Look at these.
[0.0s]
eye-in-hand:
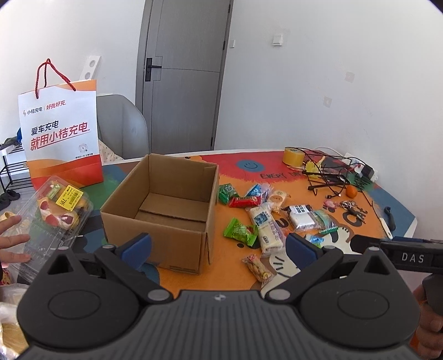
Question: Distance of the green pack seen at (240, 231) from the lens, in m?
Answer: 0.37 meters

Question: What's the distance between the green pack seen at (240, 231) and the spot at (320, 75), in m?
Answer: 1.04 meters

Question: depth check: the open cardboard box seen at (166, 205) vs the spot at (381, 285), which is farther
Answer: the open cardboard box seen at (166, 205)

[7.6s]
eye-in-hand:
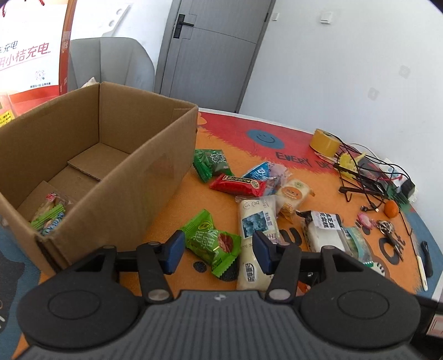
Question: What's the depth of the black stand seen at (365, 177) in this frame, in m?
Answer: 0.45 meters

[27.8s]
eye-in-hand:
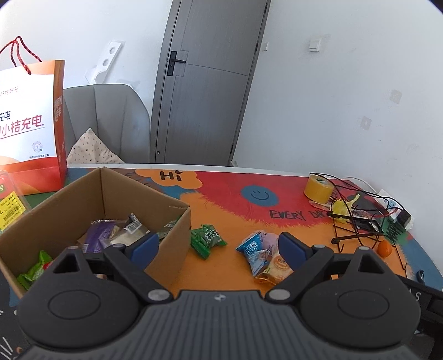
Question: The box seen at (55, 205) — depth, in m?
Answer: 0.19 meters

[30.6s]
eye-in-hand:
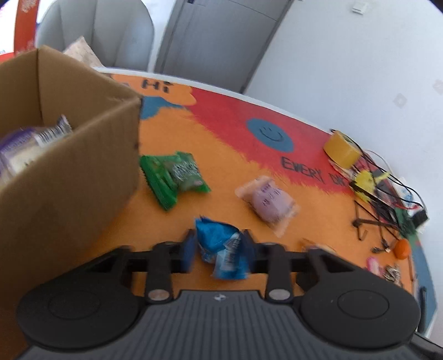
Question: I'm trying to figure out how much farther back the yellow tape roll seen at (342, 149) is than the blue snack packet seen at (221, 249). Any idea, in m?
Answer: 0.24 meters

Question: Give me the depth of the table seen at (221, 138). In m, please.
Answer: 0.28 meters

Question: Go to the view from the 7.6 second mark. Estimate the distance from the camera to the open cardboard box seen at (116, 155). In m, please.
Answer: 0.26 meters

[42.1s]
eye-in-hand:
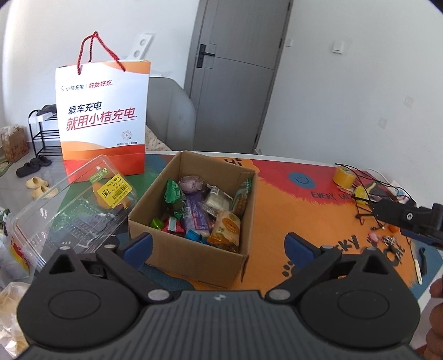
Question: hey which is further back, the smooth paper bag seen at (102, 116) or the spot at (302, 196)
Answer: the spot at (302, 196)

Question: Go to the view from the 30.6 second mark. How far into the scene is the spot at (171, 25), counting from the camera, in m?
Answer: 1.25 meters

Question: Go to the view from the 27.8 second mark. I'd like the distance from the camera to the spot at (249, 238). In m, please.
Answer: 0.32 meters

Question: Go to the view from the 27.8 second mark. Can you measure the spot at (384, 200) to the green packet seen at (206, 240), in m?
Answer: 0.68 meters

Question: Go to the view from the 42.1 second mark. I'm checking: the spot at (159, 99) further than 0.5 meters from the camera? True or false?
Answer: true

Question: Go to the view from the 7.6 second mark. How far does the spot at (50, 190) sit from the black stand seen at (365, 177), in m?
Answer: 0.64 meters

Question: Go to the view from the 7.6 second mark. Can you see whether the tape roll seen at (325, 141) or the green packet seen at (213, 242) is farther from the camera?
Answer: the tape roll

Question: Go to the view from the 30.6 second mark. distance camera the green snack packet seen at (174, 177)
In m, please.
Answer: 0.17 meters

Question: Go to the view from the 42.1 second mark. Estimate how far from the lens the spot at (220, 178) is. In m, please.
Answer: 0.40 meters

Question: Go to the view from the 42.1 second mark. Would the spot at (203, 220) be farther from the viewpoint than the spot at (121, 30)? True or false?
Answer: false

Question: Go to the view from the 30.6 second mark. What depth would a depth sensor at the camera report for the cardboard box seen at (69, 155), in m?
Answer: 0.06 meters

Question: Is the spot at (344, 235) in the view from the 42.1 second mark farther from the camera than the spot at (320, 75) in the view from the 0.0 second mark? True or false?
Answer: false

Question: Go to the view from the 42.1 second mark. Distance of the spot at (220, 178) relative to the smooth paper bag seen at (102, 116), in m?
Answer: 0.28 meters

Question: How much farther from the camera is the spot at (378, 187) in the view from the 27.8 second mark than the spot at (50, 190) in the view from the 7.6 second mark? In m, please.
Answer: 0.49 meters

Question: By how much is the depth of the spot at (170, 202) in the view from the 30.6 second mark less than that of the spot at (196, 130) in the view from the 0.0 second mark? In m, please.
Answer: 2.01 meters

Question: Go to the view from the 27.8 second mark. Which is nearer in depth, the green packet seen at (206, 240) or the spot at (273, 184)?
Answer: the green packet seen at (206, 240)

